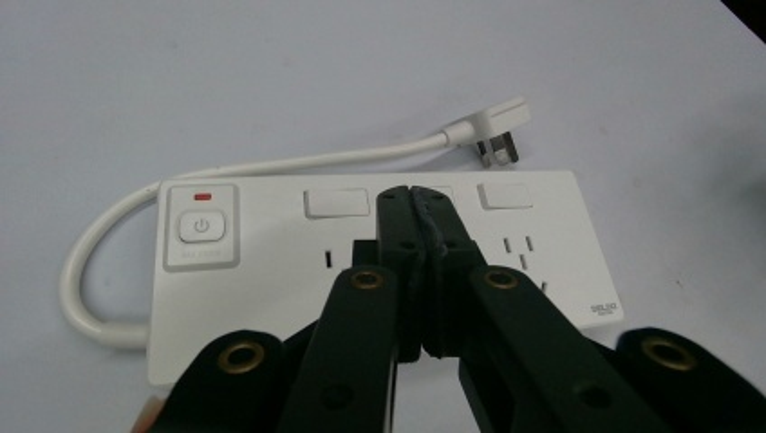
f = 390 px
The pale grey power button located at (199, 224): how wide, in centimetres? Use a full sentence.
The real width of the pale grey power button located at (199, 224) is roughly 1.2cm.
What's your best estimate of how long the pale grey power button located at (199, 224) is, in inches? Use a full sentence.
The object referred to as the pale grey power button located at (199, 224) is roughly 0.7in long.
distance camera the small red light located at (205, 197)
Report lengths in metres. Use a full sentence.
From where the picture was taken, the small red light located at (205, 197) is about 0.169m away.
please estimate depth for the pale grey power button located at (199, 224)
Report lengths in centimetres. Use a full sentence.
The pale grey power button located at (199, 224) has a depth from the camera of 16.3cm.
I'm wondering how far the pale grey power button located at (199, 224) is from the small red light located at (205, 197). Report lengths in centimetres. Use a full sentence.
distance from the small red light located at (205, 197) to the pale grey power button located at (199, 224) is roughly 1.3cm
